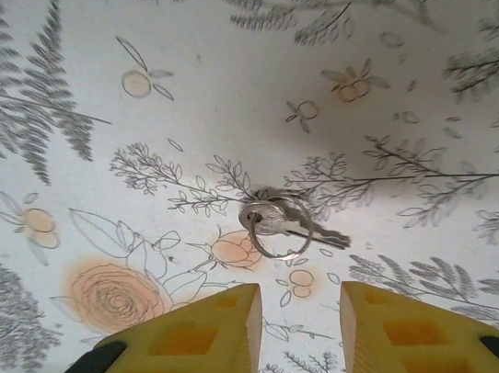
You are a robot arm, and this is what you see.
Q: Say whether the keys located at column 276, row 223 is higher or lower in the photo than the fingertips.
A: higher
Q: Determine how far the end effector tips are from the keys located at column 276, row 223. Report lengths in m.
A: 0.036
